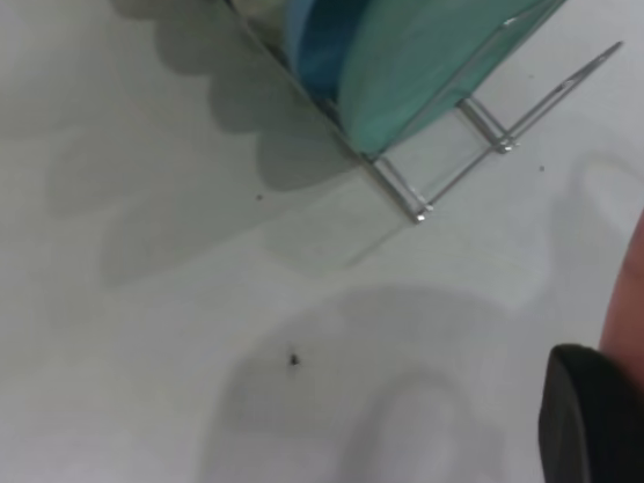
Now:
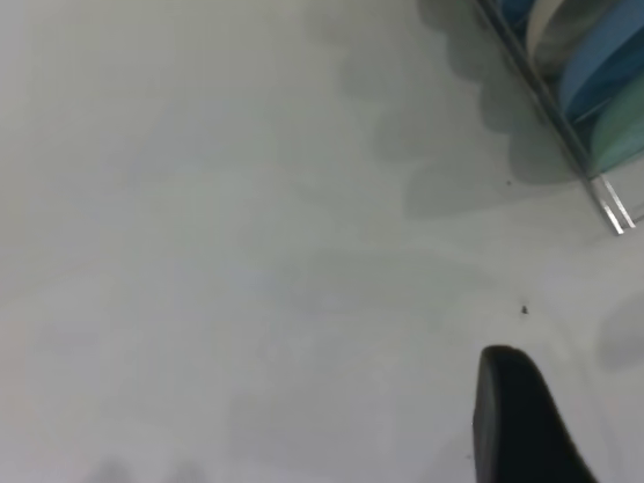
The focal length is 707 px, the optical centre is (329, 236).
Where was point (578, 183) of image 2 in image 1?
[359, 170]
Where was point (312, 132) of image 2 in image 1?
out of view
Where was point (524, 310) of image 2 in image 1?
[295, 361]
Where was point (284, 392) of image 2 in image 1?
out of view
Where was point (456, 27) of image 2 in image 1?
[167, 8]
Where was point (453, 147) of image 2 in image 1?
[174, 169]
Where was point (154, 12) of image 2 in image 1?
out of view
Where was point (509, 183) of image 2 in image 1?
[261, 196]
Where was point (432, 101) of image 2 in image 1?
[137, 114]
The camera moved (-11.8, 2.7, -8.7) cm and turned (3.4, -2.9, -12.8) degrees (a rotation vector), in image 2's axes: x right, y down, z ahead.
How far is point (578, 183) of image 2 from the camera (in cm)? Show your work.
In image 1: (359, 170)
Lens distortion: small
With the camera's turn undone = (359, 170) rotated by (-3.4, 2.9, 12.8) degrees = (404, 224)
Parallax in x = 404 - 578 = -174 px
Pixels from centre = 404 - 329 = 75 px
Depth = (focal length * move right - pixels from centre * move ahead) / parallax = (707 * (-11.8) - 75 * (-8.7)) / (-174) = (-8342.6 - (-652.5)) / (-174) = -7690.1 / (-174) = 44.2 cm
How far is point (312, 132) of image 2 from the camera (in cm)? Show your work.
In image 1: out of view, so can't triangulate
Depth by eye ≈ 36.4 cm
